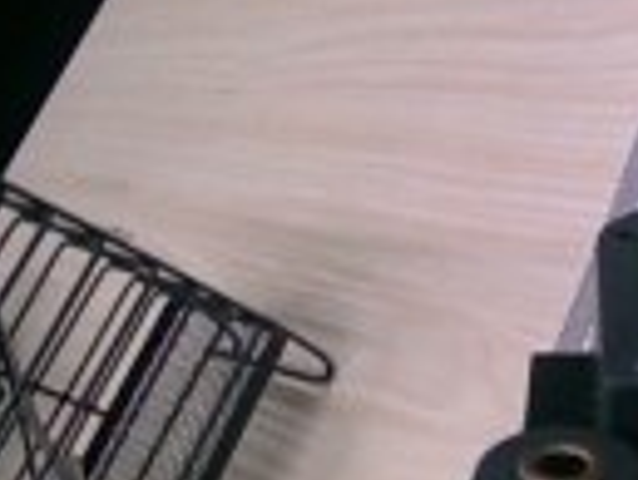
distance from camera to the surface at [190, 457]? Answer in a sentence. The surface at [190, 457] sits about 0.414 m away.
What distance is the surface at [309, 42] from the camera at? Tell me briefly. 0.506 m or so.
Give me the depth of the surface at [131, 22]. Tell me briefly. 0.685 m or so.
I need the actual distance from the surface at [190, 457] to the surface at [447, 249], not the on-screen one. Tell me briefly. Looks like 0.126 m.
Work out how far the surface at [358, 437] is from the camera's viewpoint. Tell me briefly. About 0.355 m.
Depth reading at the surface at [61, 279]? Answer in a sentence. The surface at [61, 279] sits about 0.580 m away.
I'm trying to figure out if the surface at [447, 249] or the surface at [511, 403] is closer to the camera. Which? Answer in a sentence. Pretty sure it's the surface at [511, 403].
